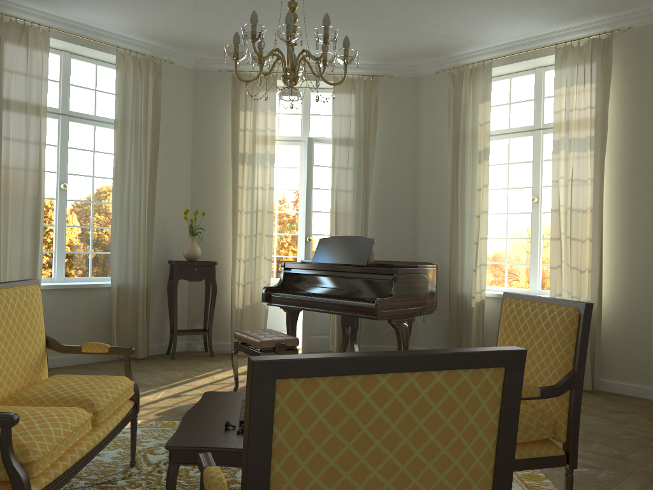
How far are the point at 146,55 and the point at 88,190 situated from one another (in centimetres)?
166

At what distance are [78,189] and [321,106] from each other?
314cm

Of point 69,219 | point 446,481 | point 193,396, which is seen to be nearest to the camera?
point 446,481

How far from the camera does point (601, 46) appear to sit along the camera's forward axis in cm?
542

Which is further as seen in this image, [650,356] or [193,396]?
[650,356]

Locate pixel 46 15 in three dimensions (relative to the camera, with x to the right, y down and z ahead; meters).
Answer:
(-2.82, -2.31, 5.69)

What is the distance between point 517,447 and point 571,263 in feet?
11.3

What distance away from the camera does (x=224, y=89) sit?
7049mm

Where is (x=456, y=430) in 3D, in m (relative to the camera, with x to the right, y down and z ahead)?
(0.30, 0.43, 1.32)

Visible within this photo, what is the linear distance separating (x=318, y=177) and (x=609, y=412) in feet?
13.5

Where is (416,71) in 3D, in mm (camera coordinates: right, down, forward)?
(1124, -2157, 7045)

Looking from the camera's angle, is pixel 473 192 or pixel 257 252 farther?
pixel 257 252

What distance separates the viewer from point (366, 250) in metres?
5.24

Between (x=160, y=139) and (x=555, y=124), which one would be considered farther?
(x=160, y=139)

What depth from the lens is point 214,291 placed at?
6.65 meters

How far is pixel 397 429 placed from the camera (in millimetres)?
1264

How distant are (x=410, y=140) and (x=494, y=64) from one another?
4.32 ft

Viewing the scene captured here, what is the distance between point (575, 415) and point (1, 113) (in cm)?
541

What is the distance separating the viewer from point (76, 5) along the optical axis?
18.0 ft

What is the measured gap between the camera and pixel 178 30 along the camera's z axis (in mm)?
6068

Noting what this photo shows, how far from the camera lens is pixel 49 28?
5.62 meters

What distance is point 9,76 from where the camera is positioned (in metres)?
5.37

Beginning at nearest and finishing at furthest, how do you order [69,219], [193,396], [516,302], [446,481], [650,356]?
[446,481] < [516,302] < [193,396] < [650,356] < [69,219]
